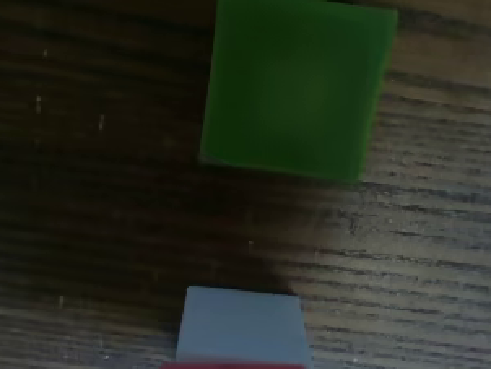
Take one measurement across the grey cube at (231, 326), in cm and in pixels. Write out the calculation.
Physical size ≈ 2.5 cm
Edge pixels: (181, 322), (304, 332)
Size in the image = √((304 − 181)² + (332 − 322)²) = 123 px
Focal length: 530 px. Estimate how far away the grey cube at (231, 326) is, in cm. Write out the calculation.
Distance from the camera = focal length × physical size ÷ size in the image = 530 × 2.5 ÷ 123 = 10.8 cm
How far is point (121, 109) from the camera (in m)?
0.106
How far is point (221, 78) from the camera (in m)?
0.077
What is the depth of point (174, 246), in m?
0.118
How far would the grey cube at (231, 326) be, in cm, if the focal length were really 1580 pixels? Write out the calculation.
Distance from the camera = focal length × physical size ÷ size in the image = 1580 × 2.5 ÷ 123 = 32.1 cm
